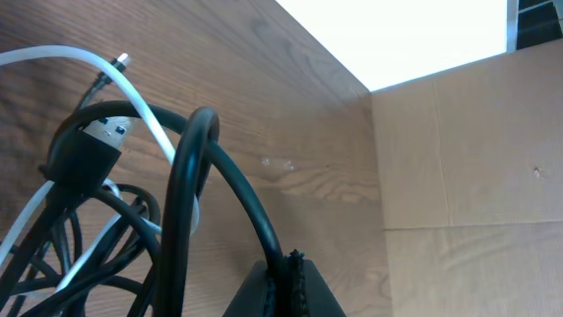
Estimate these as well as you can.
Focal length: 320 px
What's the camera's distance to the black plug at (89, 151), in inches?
7 inches.
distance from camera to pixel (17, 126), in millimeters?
234 millimeters.
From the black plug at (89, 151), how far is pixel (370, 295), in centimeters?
71 centimeters.
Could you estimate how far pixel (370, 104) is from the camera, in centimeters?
95 centimeters.
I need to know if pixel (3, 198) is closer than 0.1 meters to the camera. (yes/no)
No.
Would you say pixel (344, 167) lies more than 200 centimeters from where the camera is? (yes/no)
No.
